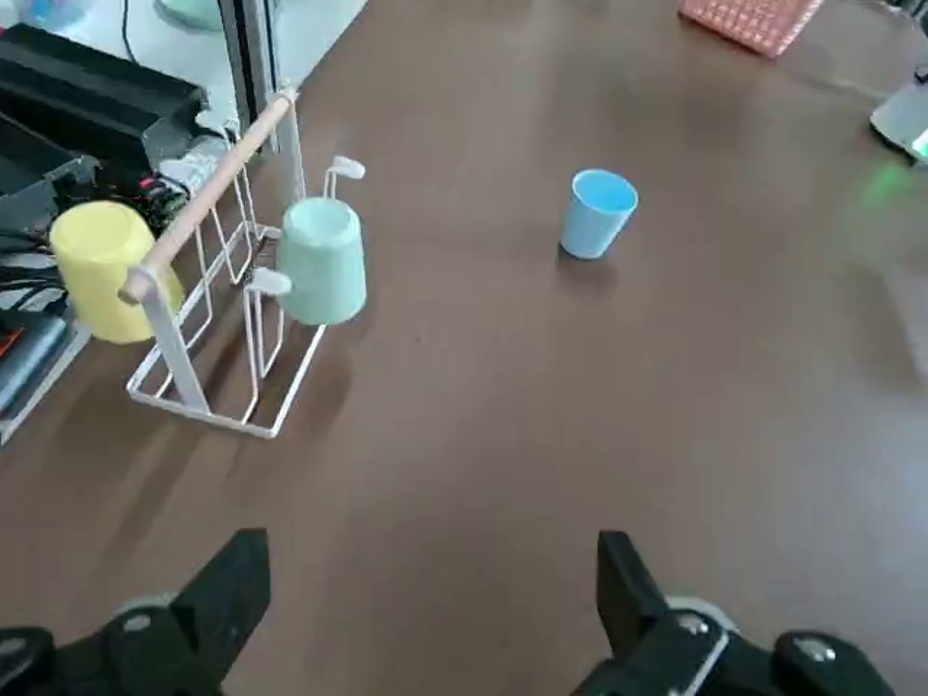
Input: Determine the physical width of the blue cup at pixel (603,202). (in cm) A rough figure will do. Leave out the unit.
Output: 7
Input: What is the true length of the blue cup at pixel (603,202), not its size in pixels? (in cm) A rough figure will do. Leave out the unit.
Output: 10
Input: What's the range from the camera to the drying rack at pixel (142,289)? (in cm) A rough figure will do. Leave out the unit.
Output: 34
